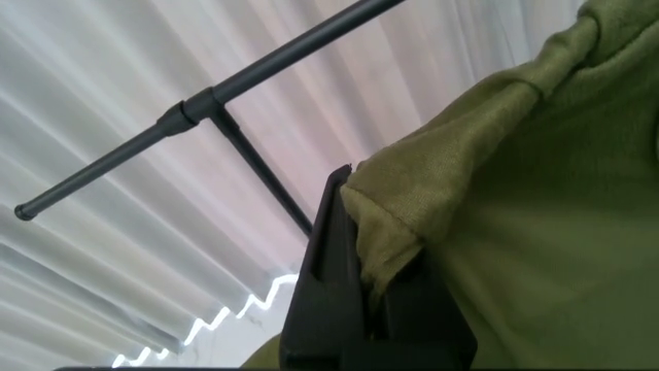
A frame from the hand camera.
### i need the depth for pixel (411,75)
Give it in meters. Number only.
1.081

### How much is the distance from pixel (271,31) to pixel (76,198)? Give it in meters. Number only.
0.904

### which of pixel (123,21) and pixel (177,274) does the camera see from farther away
pixel (177,274)

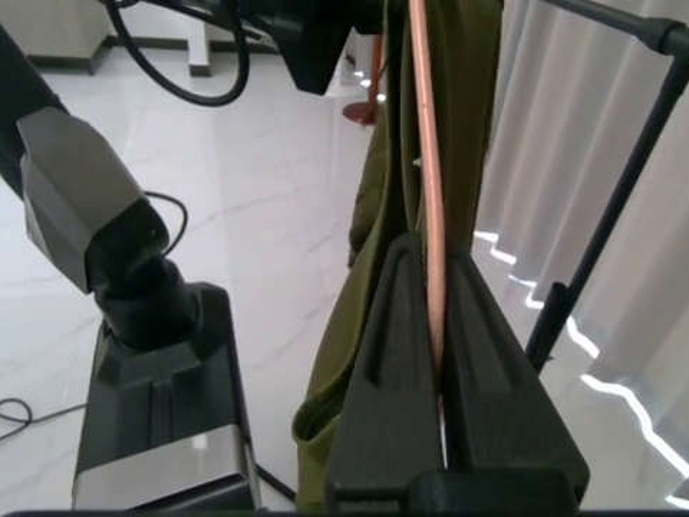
### i need the depth for pixel (138,491)
Give it in meters. Number only.
0.399

### How much is the distance from pixel (138,491) to pixel (358,104)? Give it in meters. Number only.
3.057

### which of pixel (543,152) and pixel (358,104) does the camera see from farther away
pixel (358,104)

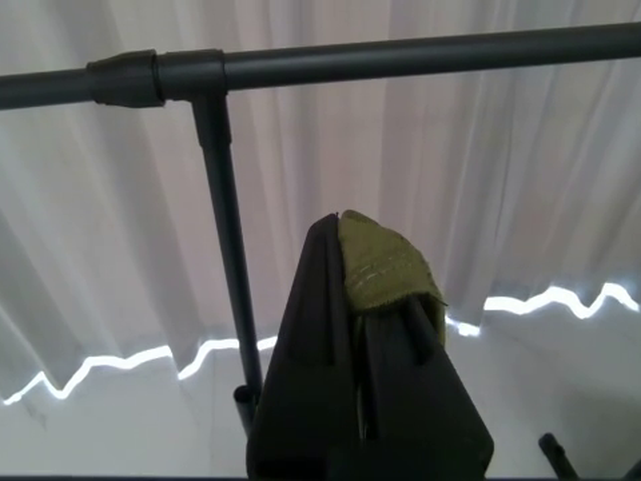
### i need the depth for pixel (609,217)
Give it in meters. Number only.
1.324

### How much is the distance from pixel (135,265) to pixel (83,114)? Give it in meters. Number only.
0.404

### which of pixel (80,127) and pixel (135,265) does the camera see from farther away
pixel (135,265)

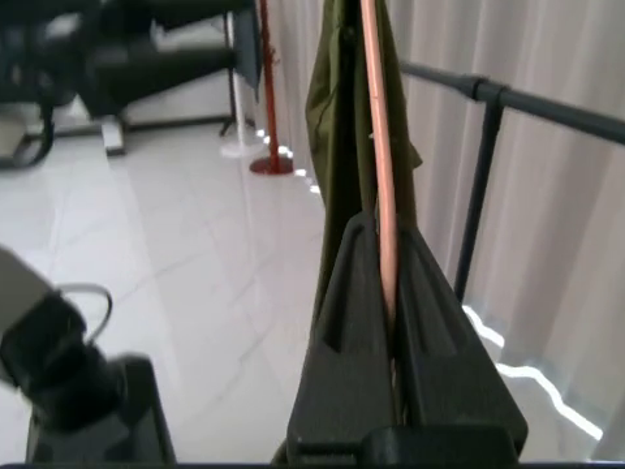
### i need the depth for pixel (229,172)
Give it in meters. Number only.
3.079

### How much is the distance from pixel (162,205) to pixel (594,25)? Give it in meters. Number only.
2.373

### which of pixel (154,177) and pixel (261,233) does the camera see from farther away
pixel (154,177)

